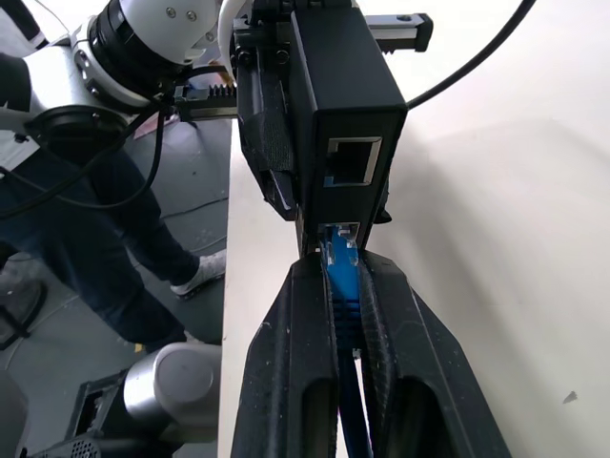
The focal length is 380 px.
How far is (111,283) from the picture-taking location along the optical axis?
90.6 cm

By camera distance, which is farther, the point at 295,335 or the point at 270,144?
the point at 270,144

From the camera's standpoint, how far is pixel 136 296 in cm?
97.5

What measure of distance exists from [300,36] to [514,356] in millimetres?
163

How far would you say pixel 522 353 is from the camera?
6.59 inches

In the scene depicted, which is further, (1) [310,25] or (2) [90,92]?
(2) [90,92]

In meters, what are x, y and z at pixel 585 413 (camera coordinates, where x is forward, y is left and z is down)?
(0.147, -0.113, 0.073)

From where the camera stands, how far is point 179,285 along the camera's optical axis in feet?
4.247

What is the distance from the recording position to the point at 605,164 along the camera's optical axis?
21.2 centimetres

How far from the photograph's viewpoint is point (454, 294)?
19.6 cm

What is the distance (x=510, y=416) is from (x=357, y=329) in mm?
121

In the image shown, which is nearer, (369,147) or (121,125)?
(369,147)

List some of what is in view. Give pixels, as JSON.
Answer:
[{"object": "blue Ethernet cable", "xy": [343, 282]}]

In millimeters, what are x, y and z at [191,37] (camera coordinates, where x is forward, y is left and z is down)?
(214, 62, -109)

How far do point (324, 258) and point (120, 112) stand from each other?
229 mm

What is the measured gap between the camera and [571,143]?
0.229 metres

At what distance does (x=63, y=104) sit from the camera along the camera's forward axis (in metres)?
0.238

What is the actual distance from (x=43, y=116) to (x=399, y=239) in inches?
9.38
